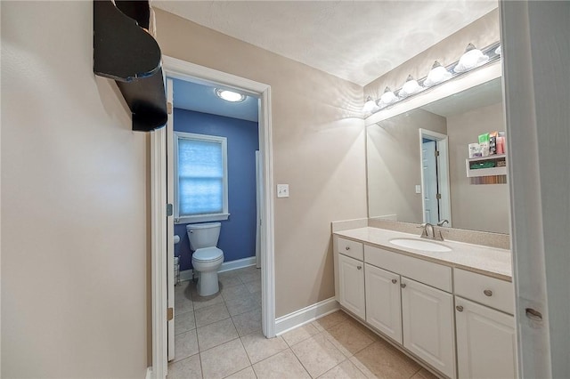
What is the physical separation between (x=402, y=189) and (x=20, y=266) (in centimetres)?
226

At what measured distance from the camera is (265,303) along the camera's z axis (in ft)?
5.16

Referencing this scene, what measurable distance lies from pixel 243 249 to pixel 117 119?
2706 mm

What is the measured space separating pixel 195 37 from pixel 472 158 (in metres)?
2.16

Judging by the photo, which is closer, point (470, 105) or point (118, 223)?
point (118, 223)

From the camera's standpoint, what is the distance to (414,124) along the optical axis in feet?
6.05

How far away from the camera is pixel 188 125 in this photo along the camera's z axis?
2.75 meters

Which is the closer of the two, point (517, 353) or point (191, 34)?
point (517, 353)

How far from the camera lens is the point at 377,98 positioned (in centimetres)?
207

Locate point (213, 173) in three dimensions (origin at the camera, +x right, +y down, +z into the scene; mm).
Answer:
(-1069, -232, 2959)

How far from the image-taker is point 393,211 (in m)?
1.98

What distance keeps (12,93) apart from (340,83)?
7.26 feet

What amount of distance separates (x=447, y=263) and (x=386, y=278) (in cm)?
42

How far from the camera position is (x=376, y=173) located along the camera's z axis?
2129 millimetres

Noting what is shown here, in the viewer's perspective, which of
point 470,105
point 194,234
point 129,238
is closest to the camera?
point 129,238

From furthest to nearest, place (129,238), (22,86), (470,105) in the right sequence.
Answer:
1. (470,105)
2. (129,238)
3. (22,86)

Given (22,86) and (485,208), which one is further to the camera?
(485,208)

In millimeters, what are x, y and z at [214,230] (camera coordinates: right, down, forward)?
(-959, 561, 2688)

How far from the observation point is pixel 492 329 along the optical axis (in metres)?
0.95

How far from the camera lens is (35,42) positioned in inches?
12.4

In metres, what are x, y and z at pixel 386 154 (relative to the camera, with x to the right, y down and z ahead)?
(1.06, -0.37, 2.07)

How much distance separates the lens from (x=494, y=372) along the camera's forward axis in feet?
3.11

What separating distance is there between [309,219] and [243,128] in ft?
6.69
